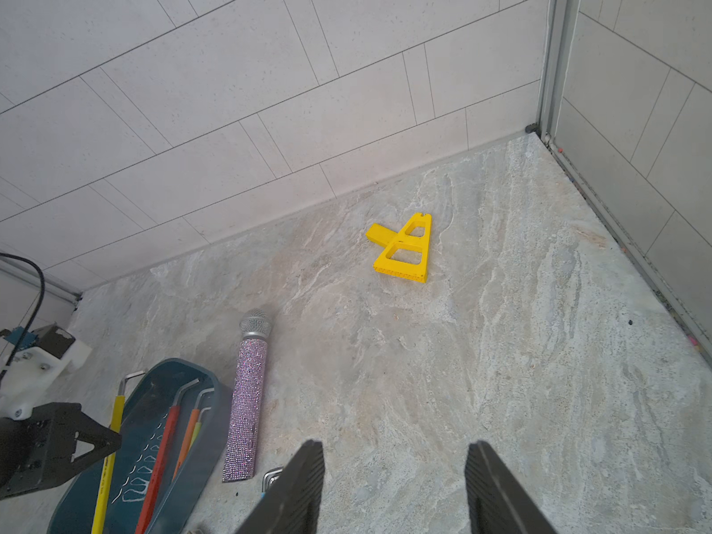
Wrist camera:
How should the jaws travel relative to themselves to get to the purple rhinestone-covered microphone @ 239,468? (in m) No need to be exact. Use signs: + is left and down and forward.
0.21, 0.30, 0.19
